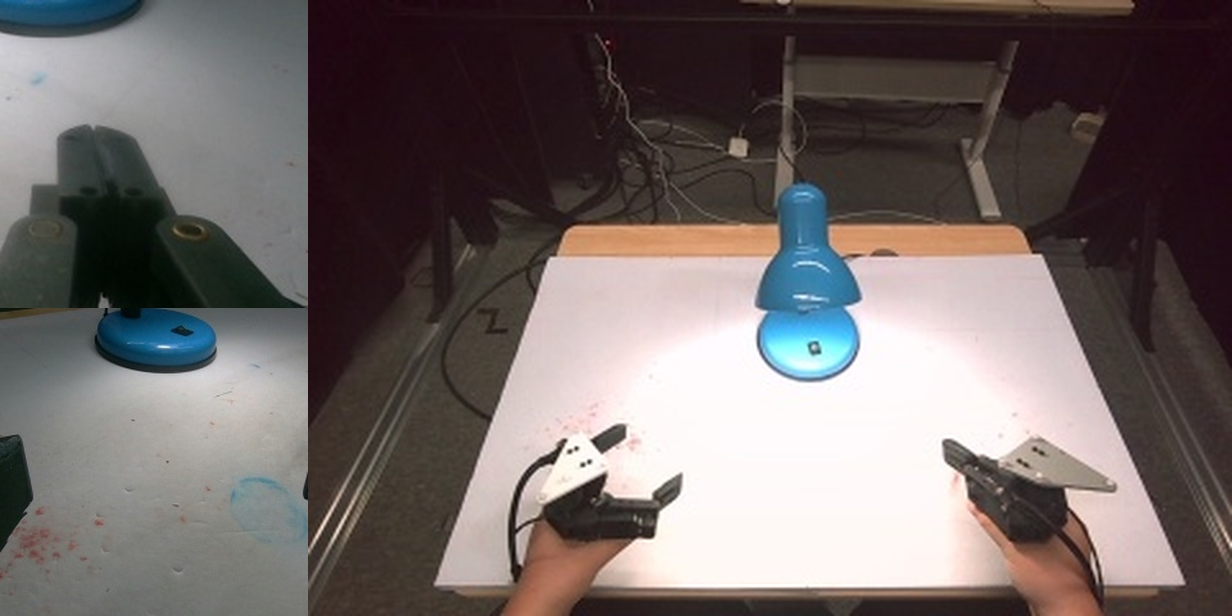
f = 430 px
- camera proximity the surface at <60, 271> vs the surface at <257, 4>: the surface at <60, 271>
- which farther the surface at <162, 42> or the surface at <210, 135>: the surface at <162, 42>
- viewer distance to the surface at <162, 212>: 0.078m
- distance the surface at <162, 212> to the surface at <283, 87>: 0.193m
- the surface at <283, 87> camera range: 0.253m
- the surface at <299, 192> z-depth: 0.195m
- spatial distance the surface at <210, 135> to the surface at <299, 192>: 0.045m
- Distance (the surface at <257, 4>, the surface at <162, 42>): 0.094m
